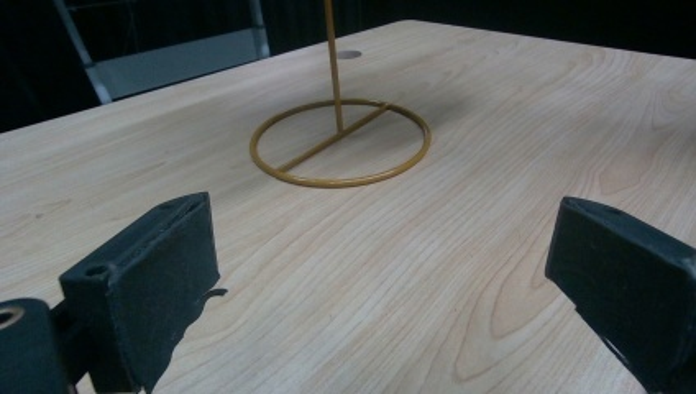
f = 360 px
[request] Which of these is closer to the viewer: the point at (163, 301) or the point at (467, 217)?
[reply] The point at (163, 301).
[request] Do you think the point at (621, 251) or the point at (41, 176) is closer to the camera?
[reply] The point at (621, 251).
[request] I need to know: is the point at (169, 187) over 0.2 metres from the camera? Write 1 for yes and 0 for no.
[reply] 1
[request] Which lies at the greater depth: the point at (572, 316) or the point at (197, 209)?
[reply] The point at (572, 316).
